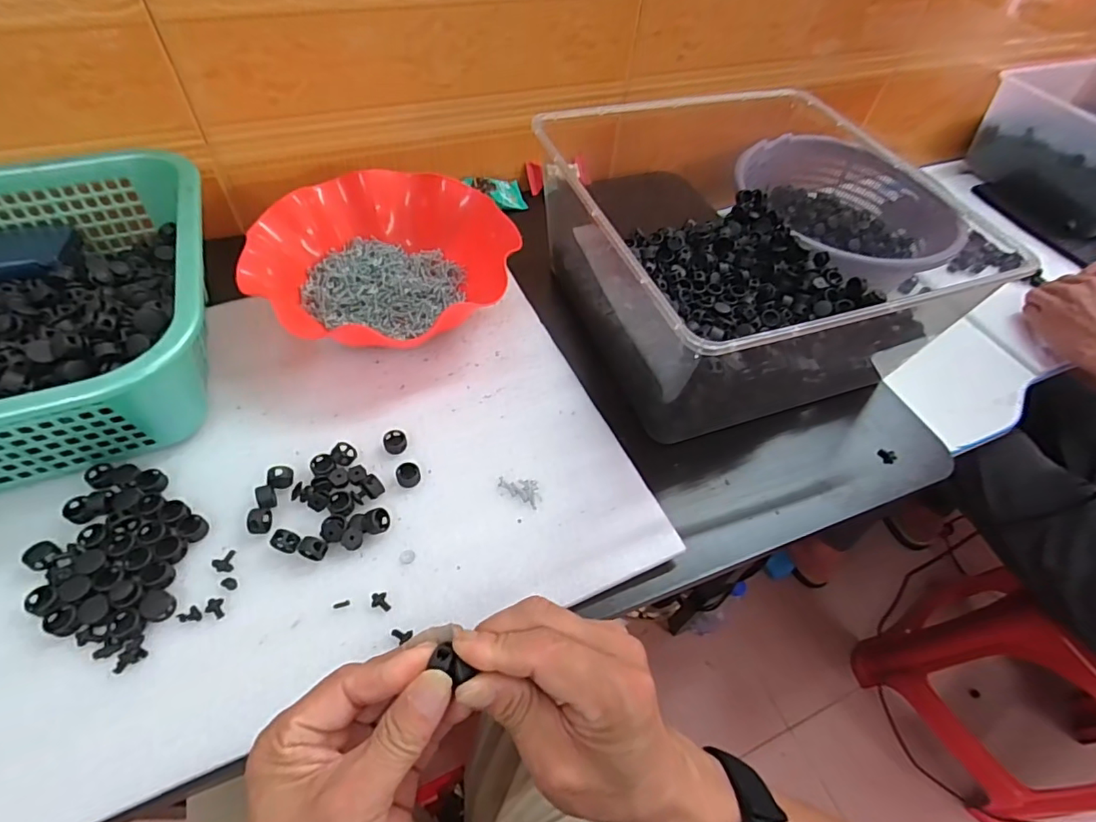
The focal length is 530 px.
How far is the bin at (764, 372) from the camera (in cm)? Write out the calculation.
Edge pixels: (551, 265), (1039, 265)
Real span ≈ 44.6 cm
Span in the image = 1039 - 551 = 488 px
Depth = focal length × real span / span in the image = 530 × 44.6 / 488 = 48.4 cm
